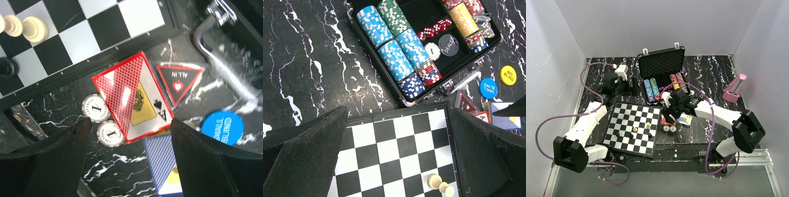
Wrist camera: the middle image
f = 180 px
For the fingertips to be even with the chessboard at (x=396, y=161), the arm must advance 2.1 cm.
